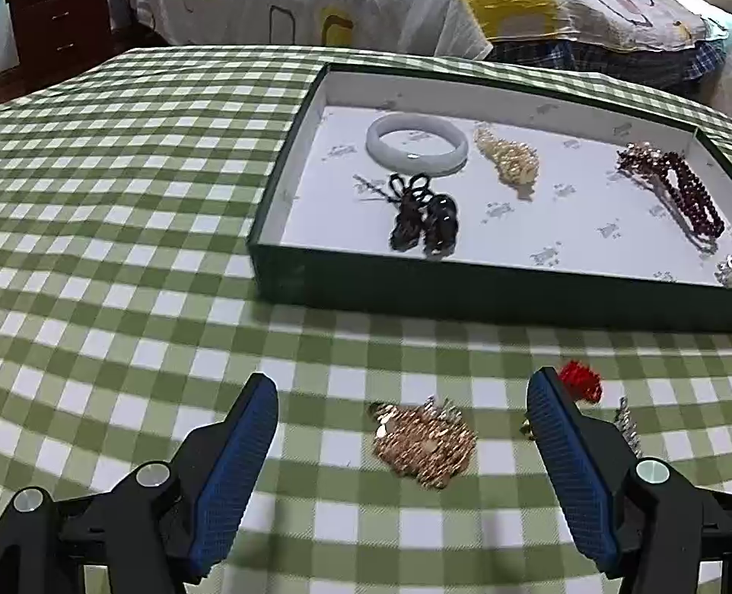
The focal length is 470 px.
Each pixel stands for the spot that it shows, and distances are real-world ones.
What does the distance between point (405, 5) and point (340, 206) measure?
0.444 metres

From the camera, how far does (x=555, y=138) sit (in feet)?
1.096

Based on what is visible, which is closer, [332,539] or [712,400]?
[332,539]

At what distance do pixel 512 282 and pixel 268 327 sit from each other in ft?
0.349

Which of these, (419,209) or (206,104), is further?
(206,104)

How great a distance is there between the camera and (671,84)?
3.563 ft

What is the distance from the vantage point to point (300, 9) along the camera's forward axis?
70.5 centimetres

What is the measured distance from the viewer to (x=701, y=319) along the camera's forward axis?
200 millimetres

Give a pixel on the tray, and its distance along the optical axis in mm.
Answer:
(520, 286), 189 mm

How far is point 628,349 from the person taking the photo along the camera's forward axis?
0.659ft

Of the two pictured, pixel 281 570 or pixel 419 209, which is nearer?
pixel 281 570

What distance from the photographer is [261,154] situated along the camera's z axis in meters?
0.294

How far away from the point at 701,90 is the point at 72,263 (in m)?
1.967

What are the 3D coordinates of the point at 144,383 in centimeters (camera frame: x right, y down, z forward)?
(-9.3, 3.7, 17.7)

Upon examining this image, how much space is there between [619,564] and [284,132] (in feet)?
1.041

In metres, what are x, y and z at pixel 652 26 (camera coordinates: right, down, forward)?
(0.712, -0.674, 0.862)

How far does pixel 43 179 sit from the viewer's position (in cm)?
27.0

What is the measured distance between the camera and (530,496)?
0.155 metres
